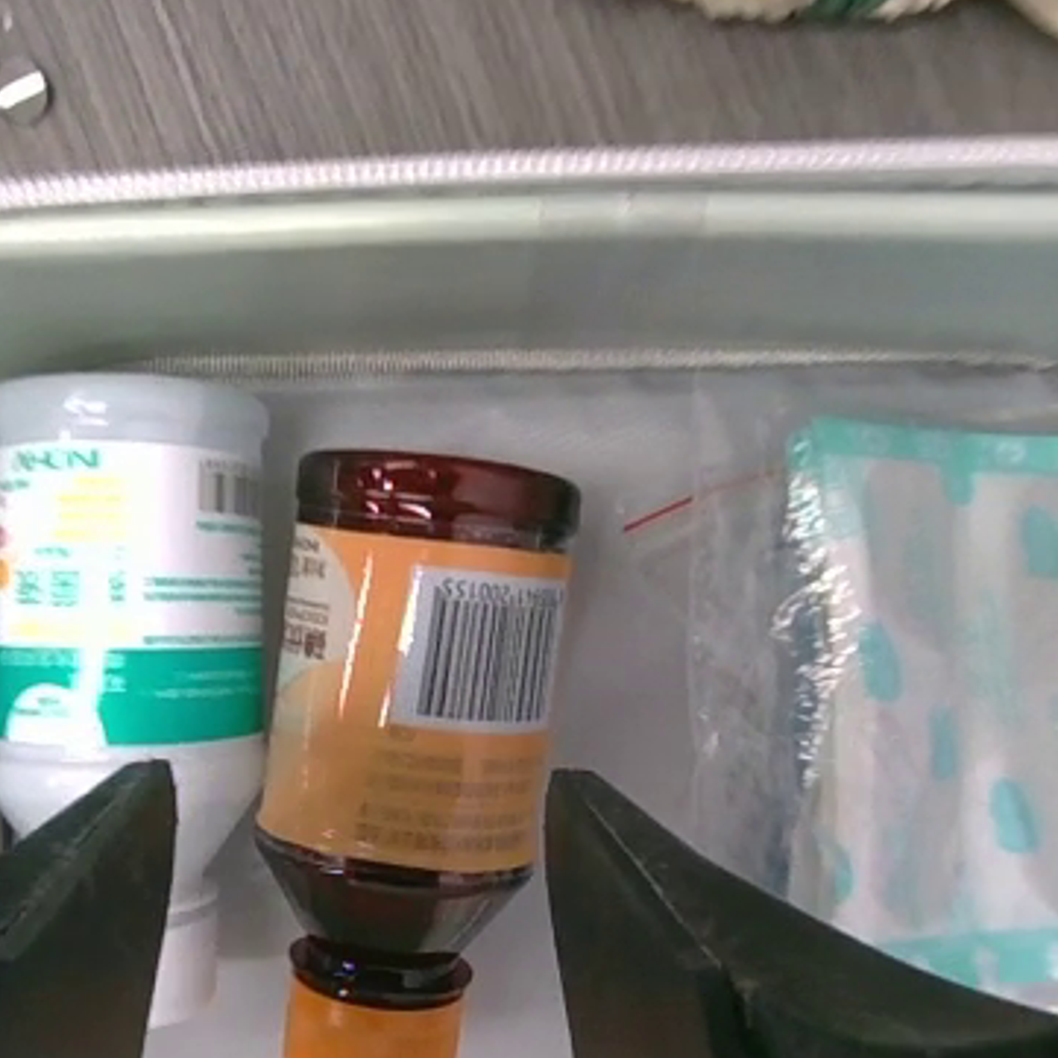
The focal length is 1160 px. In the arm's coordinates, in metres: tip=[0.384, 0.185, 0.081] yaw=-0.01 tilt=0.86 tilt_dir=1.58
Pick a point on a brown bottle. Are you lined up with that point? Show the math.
Brown bottle: at (426, 596)
Spot straight below the gripper: (362, 777)
Error right in the picture ≈ 0.010 m
Error up in the picture ≈ 0.025 m
Picture right, in the arm's axes = (cos(yaw), sin(yaw)) = (cos(-0.01), sin(-0.01)) = (1.000, -0.010)
Picture up, in the arm's axes = (-sin(yaw), cos(yaw)) = (0.010, 1.000)
Move = error right · picture right + error up · picture up = 0.010 · (1.000, -0.010) + 0.025 · (0.010, 1.000) = (0.010, 0.025) m
Target = tip + move = (0.384, 0.185) + (0.010, 0.025) = (0.394, 0.210) m
Length of the move = √(0.010² + 0.025²) = 0.027 m
Lined up (within 0.02 m)? 0.027 ≥ 0.02, so no
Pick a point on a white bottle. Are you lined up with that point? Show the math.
White bottle: at (127, 657)
Spot straight below the gripper: (362, 777)
Error right in the picture ≈ -0.033 m
Error up in the picture ≈ 0.017 m
Picture right, in the arm's axes = (cos(yaw), sin(yaw)) = (cos(-0.01), sin(-0.01)) = (1.000, -0.010)
Picture up, in the arm's axes = (-sin(yaw), cos(yaw)) = (0.010, 1.000)
Move = error right · picture right + error up · picture up = -0.033 · (1.000, -0.010) + 0.017 · (0.010, 1.000) = (-0.033, 0.017) m
Target = tip + move = (0.384, 0.185) + (-0.033, 0.017) = (0.351, 0.202) m
Length of the move = √((-0.033)² + 0.017²) = 0.037 m
Lined up (within 0.02 m)? 0.037 ≥ 0.02, so no
